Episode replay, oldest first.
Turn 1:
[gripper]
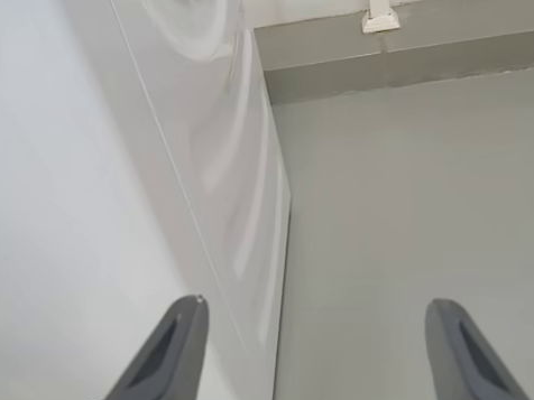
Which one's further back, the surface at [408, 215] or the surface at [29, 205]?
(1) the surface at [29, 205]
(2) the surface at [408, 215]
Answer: (2)
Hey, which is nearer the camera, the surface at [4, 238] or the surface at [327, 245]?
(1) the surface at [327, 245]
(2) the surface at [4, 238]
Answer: (2)
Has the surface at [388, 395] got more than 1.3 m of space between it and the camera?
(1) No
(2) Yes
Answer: (1)
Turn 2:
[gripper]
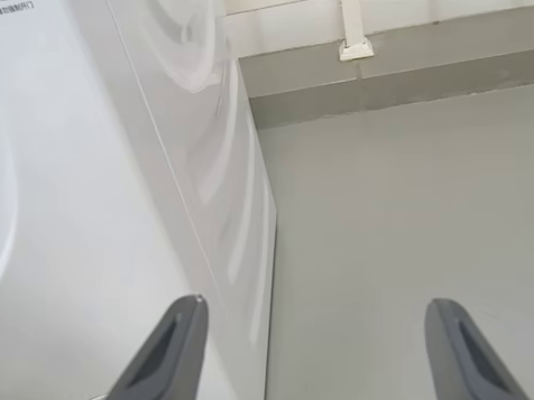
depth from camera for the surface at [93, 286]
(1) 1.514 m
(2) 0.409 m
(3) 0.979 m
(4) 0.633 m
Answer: (2)
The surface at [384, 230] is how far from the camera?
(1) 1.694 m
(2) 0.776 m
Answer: (2)
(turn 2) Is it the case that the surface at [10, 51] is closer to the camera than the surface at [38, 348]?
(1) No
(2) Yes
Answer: (2)
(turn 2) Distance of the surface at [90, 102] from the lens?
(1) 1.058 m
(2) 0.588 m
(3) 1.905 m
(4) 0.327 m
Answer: (4)
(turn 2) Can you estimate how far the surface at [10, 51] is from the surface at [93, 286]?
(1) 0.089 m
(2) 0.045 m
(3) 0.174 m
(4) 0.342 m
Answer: (3)
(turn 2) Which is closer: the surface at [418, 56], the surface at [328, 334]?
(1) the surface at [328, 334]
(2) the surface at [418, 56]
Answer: (1)
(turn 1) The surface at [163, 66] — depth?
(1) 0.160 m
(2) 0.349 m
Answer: (2)
